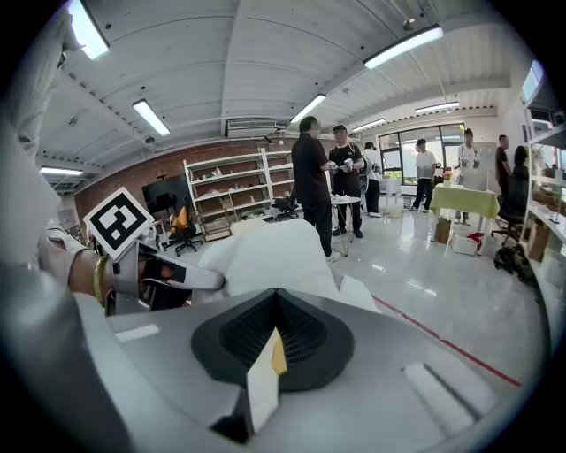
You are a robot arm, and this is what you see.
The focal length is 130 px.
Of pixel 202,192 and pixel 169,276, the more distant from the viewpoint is pixel 202,192.
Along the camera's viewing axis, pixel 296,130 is 384 cm out.
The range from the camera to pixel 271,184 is 346 cm.
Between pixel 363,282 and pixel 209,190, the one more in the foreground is pixel 363,282.
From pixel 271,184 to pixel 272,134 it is 171 cm.
